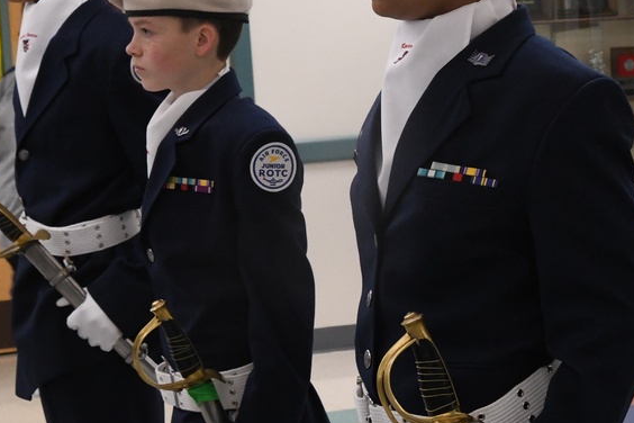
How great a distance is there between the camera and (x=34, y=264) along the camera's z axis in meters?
3.04

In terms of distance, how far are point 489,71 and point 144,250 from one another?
1.21 metres

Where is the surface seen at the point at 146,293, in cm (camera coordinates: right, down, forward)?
(-37, 17, 299)

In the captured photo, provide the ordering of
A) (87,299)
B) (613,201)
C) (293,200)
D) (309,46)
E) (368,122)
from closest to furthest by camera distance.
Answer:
(613,201) < (368,122) < (293,200) < (87,299) < (309,46)

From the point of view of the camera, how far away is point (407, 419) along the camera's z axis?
1.54 meters

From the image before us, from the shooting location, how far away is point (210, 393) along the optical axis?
242 cm

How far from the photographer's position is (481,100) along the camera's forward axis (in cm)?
161

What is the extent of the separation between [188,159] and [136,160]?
1.83 feet

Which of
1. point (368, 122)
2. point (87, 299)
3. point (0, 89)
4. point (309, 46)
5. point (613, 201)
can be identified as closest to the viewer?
point (613, 201)

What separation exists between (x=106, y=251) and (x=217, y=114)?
0.66 metres

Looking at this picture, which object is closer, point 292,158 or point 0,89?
point 292,158

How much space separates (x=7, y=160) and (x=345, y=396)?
2328 mm

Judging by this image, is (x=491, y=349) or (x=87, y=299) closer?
(x=491, y=349)

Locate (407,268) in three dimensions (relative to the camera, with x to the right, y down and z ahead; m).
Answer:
(0.11, 0.07, 1.63)

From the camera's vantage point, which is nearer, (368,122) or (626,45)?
(368,122)

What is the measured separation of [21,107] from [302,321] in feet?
3.74

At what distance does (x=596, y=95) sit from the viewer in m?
1.53

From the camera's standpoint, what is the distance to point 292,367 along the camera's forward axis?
240 cm

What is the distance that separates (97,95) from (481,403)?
175 cm

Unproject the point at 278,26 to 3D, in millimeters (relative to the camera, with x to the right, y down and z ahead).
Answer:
(-175, -835, 6227)

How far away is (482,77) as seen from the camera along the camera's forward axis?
162 centimetres

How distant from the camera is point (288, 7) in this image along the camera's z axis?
20.4ft

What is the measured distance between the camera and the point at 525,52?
1.62 m
